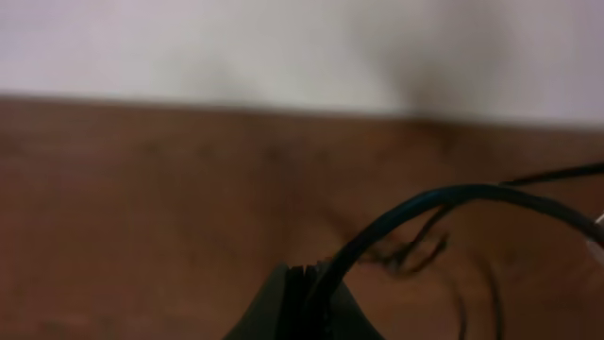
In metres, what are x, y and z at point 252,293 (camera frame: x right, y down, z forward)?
(-0.069, 0.165, 0.410)

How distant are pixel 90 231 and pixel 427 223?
1.666ft

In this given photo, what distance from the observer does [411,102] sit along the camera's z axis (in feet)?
1.959

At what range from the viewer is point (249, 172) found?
1.650ft

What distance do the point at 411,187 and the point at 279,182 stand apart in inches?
9.25

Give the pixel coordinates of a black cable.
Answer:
(453, 192)

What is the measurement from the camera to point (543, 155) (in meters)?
0.645

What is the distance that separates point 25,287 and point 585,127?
3.571 feet

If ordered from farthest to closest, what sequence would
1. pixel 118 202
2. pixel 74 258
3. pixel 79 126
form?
pixel 79 126 > pixel 118 202 > pixel 74 258

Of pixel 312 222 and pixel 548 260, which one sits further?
pixel 548 260

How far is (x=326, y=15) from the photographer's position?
0.425m

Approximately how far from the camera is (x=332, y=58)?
489 mm

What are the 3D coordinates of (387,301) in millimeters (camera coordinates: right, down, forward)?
(118, 187, 434)

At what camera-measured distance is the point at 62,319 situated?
0.358m

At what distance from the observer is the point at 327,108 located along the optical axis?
0.591m

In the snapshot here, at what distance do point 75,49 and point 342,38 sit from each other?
1.276ft

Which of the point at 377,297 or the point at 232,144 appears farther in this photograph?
the point at 232,144

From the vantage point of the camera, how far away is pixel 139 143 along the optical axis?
1.622 feet
